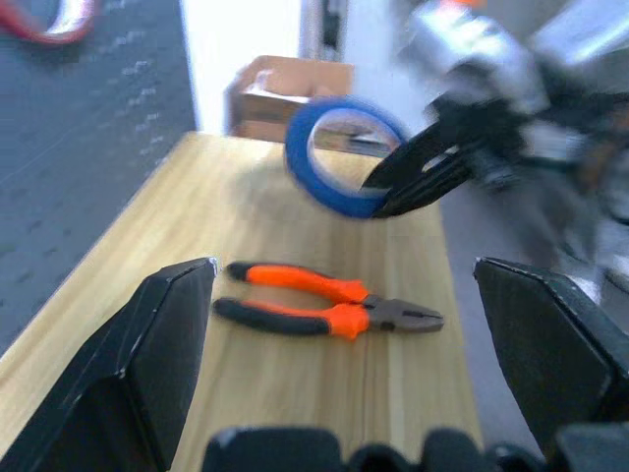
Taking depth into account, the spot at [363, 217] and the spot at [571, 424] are 23.6 cm apart.
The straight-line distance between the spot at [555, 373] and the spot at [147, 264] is 30.0 cm.
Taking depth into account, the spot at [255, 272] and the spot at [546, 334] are 23.5 cm apart.
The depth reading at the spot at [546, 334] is 7.3 cm.
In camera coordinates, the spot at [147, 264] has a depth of 31.1 cm.
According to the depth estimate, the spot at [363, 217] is 29.8 cm from the camera.
